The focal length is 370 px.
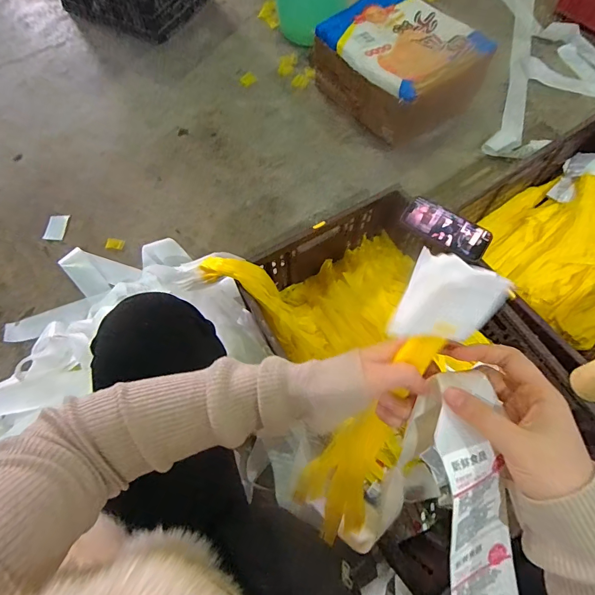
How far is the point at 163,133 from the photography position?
3.776 ft

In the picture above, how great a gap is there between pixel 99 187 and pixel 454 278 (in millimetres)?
1136

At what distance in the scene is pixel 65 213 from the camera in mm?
1054

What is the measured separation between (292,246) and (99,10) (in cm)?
132.6

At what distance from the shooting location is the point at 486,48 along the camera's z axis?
97.9cm

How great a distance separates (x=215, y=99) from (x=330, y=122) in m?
0.398

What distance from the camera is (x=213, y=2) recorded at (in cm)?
139.3

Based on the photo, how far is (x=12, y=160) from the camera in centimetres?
111.2

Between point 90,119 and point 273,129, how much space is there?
579 mm

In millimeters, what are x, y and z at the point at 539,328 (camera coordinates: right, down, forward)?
(414, 54, 634)

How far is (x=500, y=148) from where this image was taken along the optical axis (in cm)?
105.3

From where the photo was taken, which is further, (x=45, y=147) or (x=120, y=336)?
(x=45, y=147)

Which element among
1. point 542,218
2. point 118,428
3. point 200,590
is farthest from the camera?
point 542,218

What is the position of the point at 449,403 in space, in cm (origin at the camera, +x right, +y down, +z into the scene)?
(10.9, 7.6, 26.4)

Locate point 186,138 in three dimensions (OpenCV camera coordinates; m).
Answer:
(-0.342, -0.489, 1.135)

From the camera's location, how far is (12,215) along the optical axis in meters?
1.038

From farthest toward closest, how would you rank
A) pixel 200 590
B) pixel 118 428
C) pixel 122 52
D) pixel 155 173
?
pixel 122 52, pixel 155 173, pixel 118 428, pixel 200 590

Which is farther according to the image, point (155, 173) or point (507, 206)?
point (155, 173)

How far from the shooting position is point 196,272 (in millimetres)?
711

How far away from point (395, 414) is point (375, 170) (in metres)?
0.922

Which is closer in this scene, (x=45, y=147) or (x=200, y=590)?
(x=200, y=590)

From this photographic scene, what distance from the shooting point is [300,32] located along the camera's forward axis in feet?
4.106

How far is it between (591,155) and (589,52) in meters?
0.577
